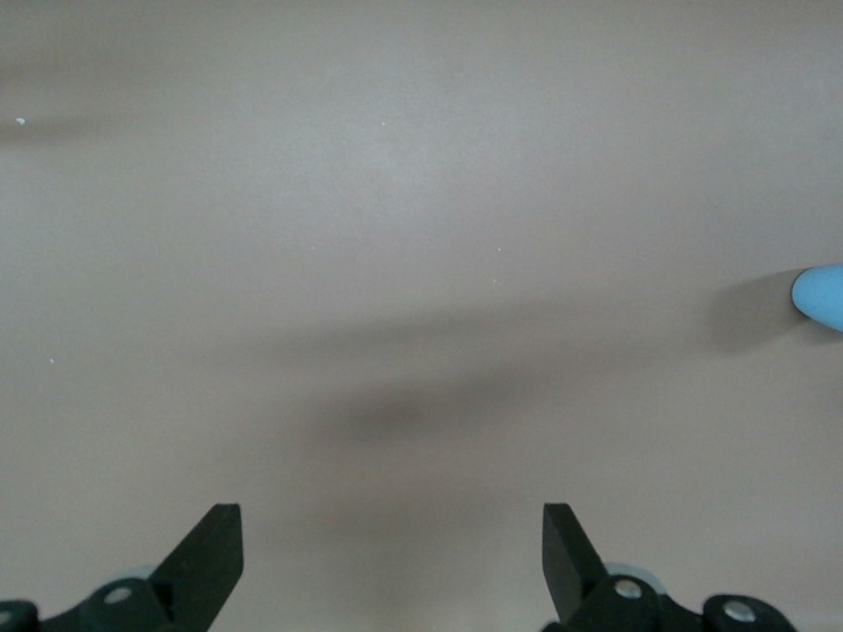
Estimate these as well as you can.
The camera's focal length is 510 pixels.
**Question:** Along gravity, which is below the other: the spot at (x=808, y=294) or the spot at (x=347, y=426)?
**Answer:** the spot at (x=347, y=426)

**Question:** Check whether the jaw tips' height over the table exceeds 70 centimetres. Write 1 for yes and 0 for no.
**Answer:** 0

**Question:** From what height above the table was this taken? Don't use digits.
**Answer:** fifty-four centimetres

